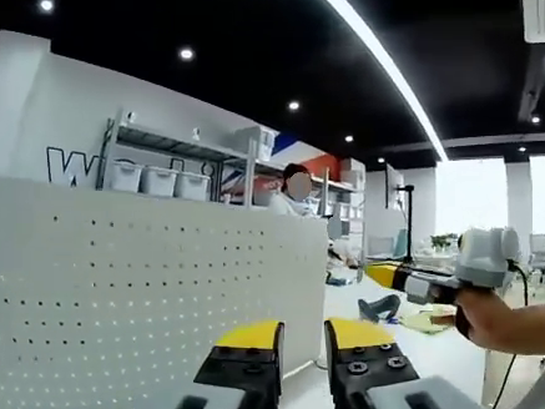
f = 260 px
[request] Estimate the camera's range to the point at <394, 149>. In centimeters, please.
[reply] Estimated at 490.5 centimeters.
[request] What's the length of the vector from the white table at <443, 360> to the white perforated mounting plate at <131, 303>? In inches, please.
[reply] Looks like 27.6 inches.
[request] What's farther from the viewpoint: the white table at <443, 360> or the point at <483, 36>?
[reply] The point at <483, 36> is the farther one.
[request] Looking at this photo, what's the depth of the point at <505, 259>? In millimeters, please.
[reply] Around 205 millimeters.
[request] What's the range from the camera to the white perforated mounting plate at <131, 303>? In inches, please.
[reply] It's 11.6 inches away.
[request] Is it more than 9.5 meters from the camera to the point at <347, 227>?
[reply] No
